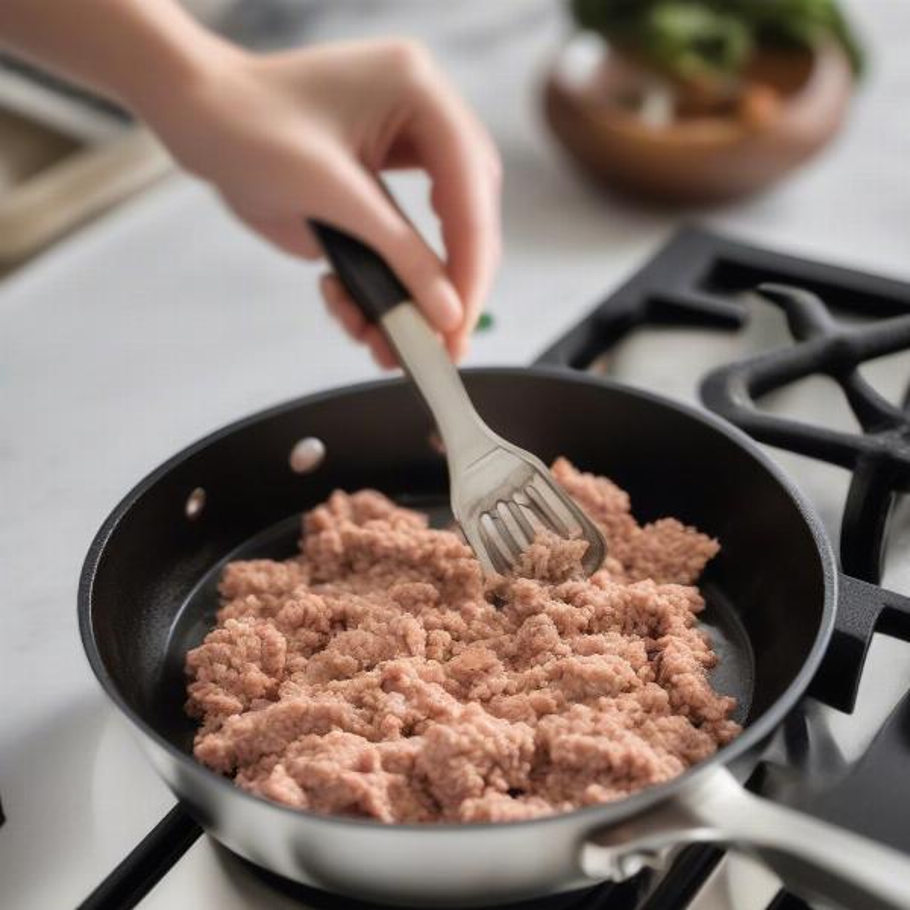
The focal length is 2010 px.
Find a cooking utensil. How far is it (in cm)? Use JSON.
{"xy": [469, 443], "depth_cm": 76.8}
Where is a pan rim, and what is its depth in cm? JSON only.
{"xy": [472, 827], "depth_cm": 60.7}
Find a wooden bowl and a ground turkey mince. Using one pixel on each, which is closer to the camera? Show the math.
Wooden bowl: pixel (699, 134), depth ~ 106.1 cm
Ground turkey mince: pixel (460, 669), depth ~ 71.3 cm
Compare the depths: 71.3 < 106.1
Answer: ground turkey mince
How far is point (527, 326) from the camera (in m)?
0.991
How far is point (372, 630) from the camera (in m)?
0.732
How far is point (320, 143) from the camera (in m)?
0.827
